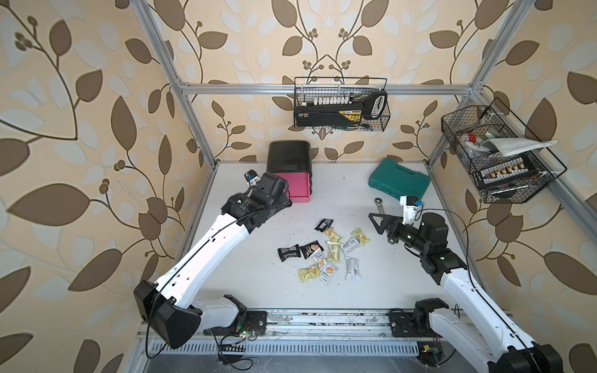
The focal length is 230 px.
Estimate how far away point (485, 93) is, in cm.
89.2
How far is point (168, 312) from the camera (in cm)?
37.6
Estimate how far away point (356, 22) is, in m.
0.77
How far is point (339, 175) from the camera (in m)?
1.18
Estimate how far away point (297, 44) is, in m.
0.82
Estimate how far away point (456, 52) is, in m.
0.84
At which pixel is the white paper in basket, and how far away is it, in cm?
(507, 146), 64.7 cm
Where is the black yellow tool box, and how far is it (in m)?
(356, 113), 0.833 m
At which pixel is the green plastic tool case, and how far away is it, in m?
(393, 179), 1.089 m
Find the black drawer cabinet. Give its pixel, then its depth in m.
(284, 156), 1.073 m
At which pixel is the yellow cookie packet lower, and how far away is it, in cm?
(305, 273), 83.7 cm
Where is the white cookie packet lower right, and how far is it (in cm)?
(352, 273), 84.6 cm
